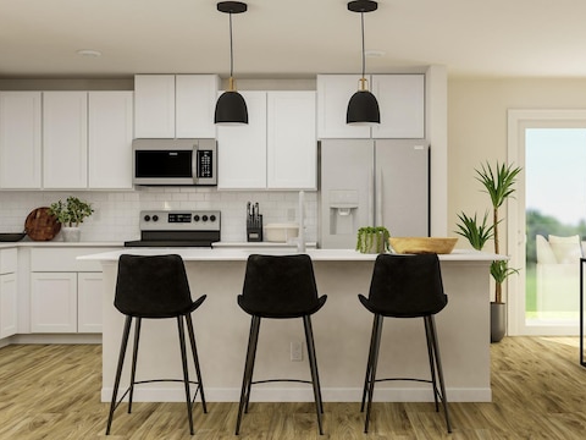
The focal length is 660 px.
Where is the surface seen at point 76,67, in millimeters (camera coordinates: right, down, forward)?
(-2066, -1452, 6390)

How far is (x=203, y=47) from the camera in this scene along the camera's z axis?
555 centimetres

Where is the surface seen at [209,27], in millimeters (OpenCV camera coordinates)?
(-627, -1447, 4981)

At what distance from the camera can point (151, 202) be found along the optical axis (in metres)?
6.93

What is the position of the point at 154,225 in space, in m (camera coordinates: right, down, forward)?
(-1.43, 0.06, 6.88)

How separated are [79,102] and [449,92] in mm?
3745

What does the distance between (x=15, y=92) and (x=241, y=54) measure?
242cm

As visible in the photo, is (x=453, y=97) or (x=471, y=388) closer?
(x=471, y=388)

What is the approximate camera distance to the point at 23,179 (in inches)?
261

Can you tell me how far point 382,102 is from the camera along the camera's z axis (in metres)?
6.32

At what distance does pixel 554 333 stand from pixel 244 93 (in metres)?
3.97

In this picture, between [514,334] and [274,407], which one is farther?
[514,334]

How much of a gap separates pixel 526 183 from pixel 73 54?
15.0 ft

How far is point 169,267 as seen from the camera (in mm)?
3672

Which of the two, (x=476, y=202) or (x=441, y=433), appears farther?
(x=476, y=202)

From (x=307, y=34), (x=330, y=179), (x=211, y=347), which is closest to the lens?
(x=211, y=347)

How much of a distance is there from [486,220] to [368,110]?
296cm

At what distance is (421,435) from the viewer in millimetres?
3589

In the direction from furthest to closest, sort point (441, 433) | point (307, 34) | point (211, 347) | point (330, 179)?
point (330, 179) > point (307, 34) > point (211, 347) > point (441, 433)

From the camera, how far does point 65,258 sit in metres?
6.36

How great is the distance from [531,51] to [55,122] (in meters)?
4.55

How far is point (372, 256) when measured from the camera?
406 centimetres

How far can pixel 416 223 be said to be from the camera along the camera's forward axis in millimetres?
6119
